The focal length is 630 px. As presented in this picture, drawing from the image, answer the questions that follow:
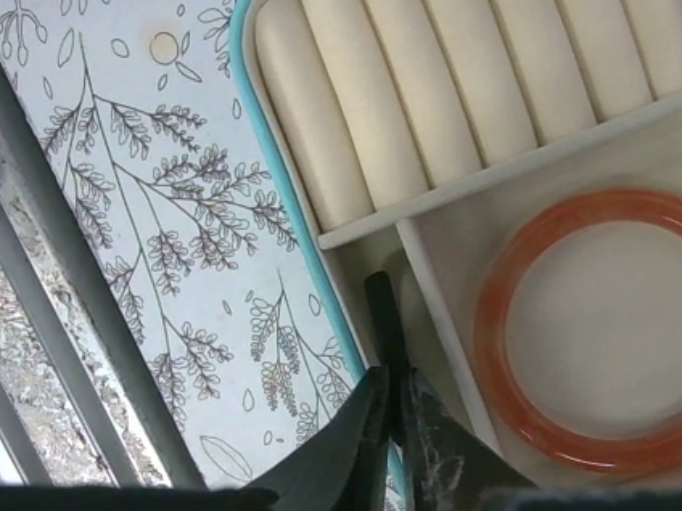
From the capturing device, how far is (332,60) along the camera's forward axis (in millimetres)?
150

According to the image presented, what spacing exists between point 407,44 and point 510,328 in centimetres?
7.6

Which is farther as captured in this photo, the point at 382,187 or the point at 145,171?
the point at 145,171

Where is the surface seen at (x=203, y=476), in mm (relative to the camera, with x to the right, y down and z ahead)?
(-43, 70, 199)

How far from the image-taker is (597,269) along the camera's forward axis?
159 millimetres

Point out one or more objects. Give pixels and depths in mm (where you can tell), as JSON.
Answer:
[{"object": "cream rolls", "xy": [443, 53], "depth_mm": 148}, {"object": "orange-red bangle", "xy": [621, 206]}]

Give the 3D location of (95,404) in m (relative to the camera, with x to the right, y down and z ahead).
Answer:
(-0.078, 0.048, 0.206)

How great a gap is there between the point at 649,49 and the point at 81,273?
17.2 centimetres

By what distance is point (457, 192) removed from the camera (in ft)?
0.474

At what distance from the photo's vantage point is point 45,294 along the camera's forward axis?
0.678 feet

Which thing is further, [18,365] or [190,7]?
[18,365]

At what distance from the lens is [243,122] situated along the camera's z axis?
0.619 feet

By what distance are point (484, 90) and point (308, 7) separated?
46mm

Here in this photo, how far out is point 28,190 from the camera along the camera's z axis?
0.673 ft

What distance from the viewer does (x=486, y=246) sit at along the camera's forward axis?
0.537ft

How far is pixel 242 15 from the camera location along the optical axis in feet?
0.494

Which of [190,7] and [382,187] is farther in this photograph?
[190,7]

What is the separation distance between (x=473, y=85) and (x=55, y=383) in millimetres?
159
